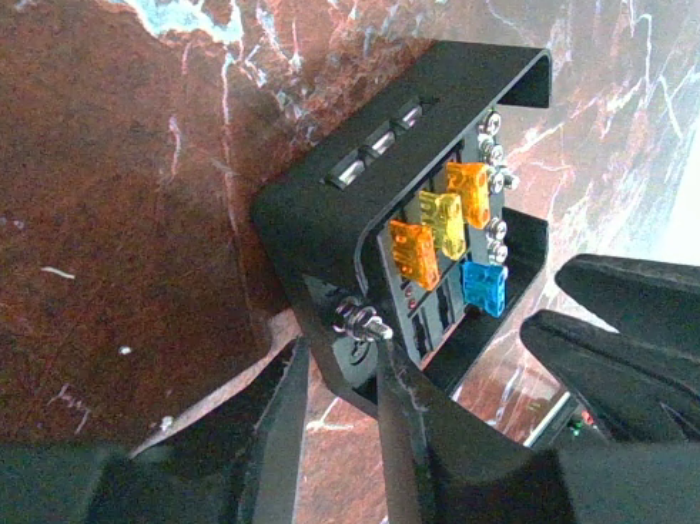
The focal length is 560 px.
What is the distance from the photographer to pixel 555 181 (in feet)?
0.907

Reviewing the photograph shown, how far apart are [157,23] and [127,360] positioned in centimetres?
6.6

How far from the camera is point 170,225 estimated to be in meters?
0.114

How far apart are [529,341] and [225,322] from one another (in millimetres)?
79

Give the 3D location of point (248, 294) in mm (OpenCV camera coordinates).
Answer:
(-25, 8, 138)

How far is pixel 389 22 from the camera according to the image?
0.478 ft

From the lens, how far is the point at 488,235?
0.172m

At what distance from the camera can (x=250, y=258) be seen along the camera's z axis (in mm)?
134

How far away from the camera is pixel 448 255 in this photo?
0.477 feet

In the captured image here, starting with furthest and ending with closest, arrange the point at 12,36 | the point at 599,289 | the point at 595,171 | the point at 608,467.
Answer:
the point at 595,171 > the point at 599,289 > the point at 12,36 > the point at 608,467

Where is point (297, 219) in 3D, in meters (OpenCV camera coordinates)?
(-0.011, -0.009, 0.119)

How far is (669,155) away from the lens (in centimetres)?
46.3

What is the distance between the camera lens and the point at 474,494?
4.4cm

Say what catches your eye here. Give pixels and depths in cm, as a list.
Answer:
- fuse box [314, 212]: 11.8 cm

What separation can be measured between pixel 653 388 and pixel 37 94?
0.135 meters

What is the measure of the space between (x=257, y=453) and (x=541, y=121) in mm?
207

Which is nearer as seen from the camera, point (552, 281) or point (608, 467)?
point (608, 467)

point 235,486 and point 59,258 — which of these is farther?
point 59,258
